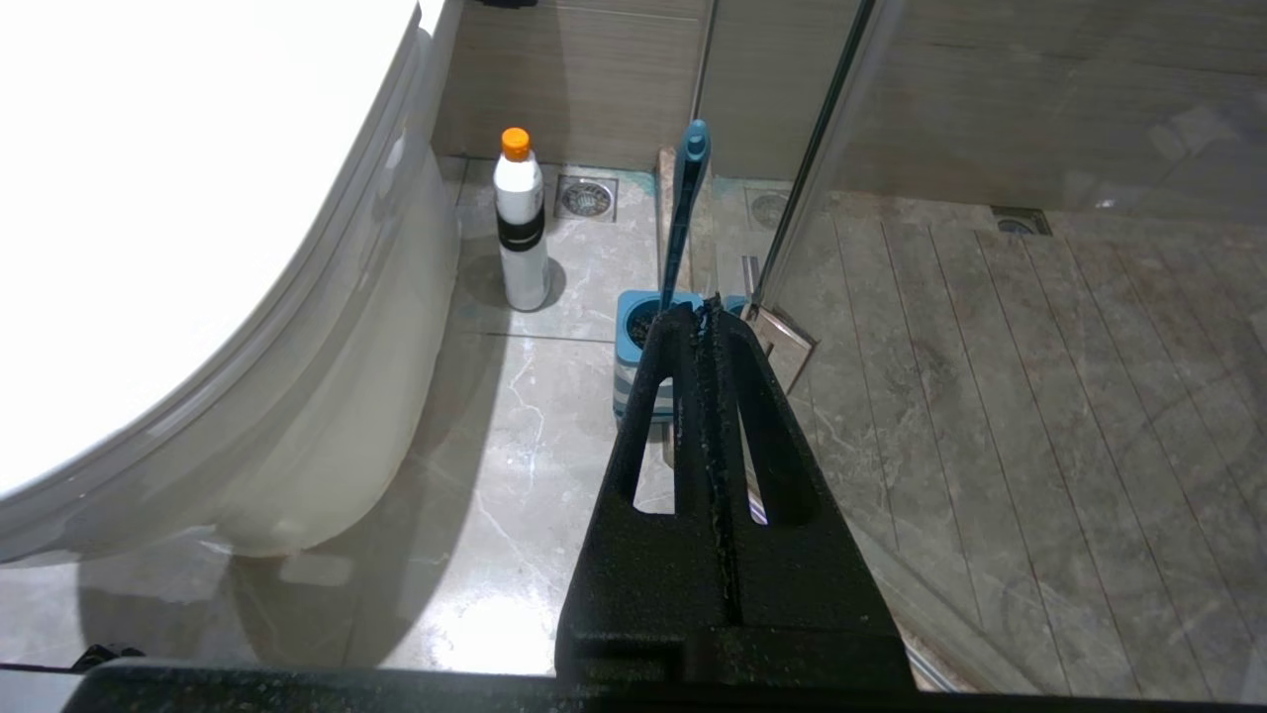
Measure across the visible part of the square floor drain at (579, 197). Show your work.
Real size ≈ 9.5 cm
Edge pixels: (556, 196), (615, 200)
Size in the image = sqrt((615 - 556)^2 + (200 - 196)^2) = 59 px
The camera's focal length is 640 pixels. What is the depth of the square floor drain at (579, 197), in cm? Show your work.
Distance from the camera = focal length * real size / size in the image = 640 * 9.5 / 59 = 103.1 cm
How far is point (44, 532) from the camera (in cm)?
32.9
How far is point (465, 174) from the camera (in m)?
1.022
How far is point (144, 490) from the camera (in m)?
0.354
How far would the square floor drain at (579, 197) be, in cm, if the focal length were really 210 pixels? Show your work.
Distance from the camera = focal length * real size / size in the image = 210 * 9.5 / 59 = 33.8 cm
